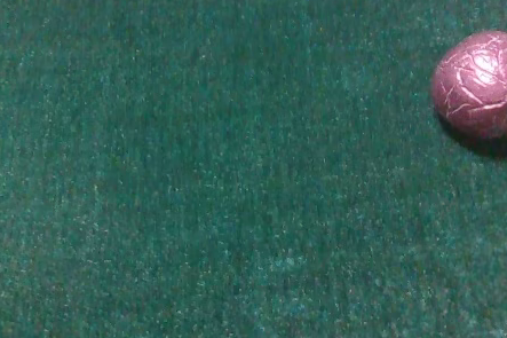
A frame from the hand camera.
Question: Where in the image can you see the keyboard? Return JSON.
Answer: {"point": null}

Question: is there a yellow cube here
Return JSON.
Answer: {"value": false}

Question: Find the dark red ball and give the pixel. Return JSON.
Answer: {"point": [489, 83]}

